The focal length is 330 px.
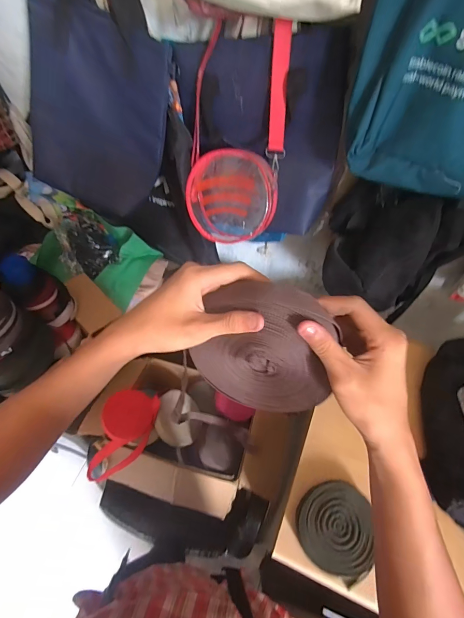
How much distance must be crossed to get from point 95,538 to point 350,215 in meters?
1.127

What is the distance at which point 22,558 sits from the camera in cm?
72.8

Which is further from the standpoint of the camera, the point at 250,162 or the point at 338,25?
the point at 250,162

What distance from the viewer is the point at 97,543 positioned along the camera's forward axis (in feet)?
3.024

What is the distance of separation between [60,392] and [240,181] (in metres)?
0.632

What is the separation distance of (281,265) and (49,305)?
2.410 feet

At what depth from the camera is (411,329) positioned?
3.746ft

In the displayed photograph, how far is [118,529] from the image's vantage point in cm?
104.5

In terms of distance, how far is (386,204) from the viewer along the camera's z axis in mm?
687

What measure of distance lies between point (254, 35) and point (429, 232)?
0.525m

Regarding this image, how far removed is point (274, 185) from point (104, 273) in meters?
0.630

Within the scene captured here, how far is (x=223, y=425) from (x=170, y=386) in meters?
0.205

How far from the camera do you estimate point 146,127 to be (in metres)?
0.737

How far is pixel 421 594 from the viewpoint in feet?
0.861

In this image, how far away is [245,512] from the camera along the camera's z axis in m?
0.961

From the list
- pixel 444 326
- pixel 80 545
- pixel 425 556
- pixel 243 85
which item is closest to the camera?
pixel 425 556

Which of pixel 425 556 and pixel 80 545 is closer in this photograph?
pixel 425 556

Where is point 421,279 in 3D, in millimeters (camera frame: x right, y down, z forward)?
(477, -74, 823)

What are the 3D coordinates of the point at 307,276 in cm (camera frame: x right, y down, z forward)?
(26.5, -11.5, 113.9)

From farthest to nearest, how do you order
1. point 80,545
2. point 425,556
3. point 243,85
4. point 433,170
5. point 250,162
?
1. point 80,545
2. point 250,162
3. point 243,85
4. point 433,170
5. point 425,556

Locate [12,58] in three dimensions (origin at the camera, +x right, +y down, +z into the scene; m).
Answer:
(-0.577, -0.660, 0.860)

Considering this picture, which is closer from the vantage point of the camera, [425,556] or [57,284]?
[425,556]

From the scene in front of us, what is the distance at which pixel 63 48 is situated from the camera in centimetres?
70.6
